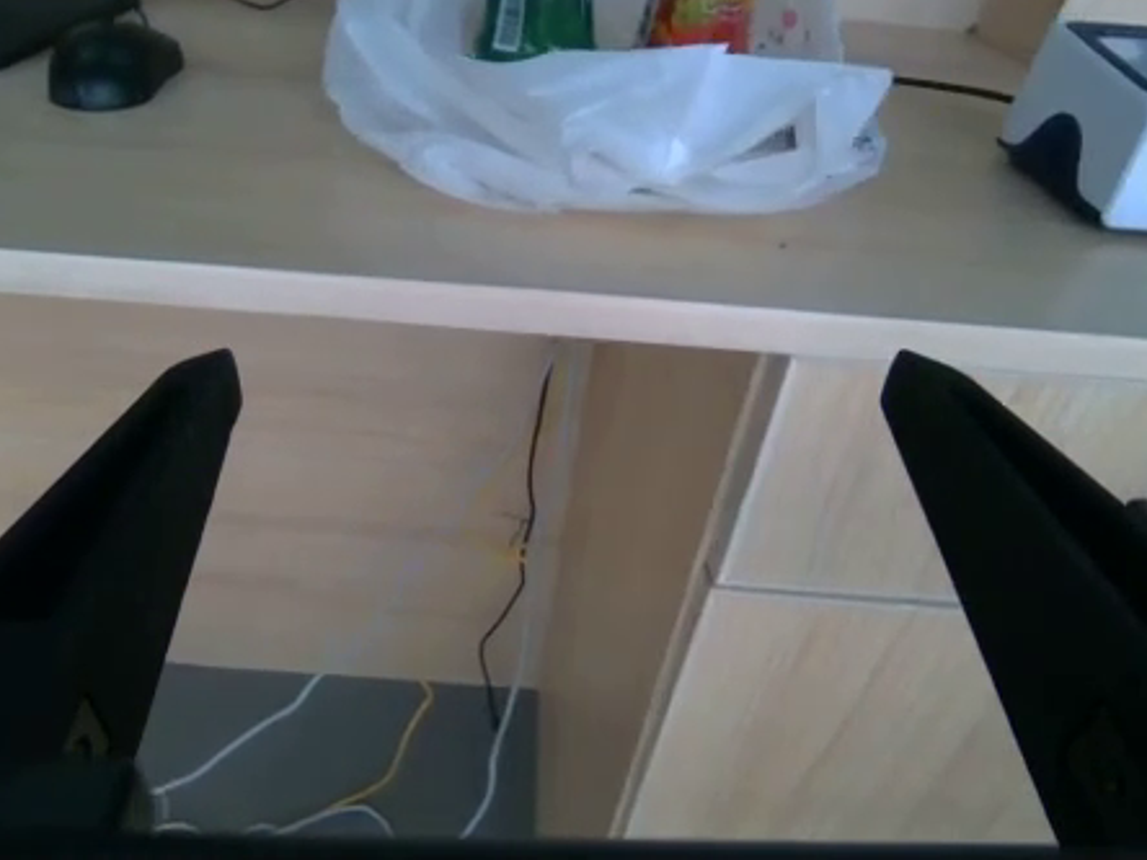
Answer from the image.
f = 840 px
**To move the green bottle at (538,21) onto the spot of the black mouse by the shortest path, which way does it go in the image, left or right?**
Left

**If I put my fingers on the left side of the black mouse, from the camera's view, are they between the black mouse and the green bottle at (538,21)?**
No

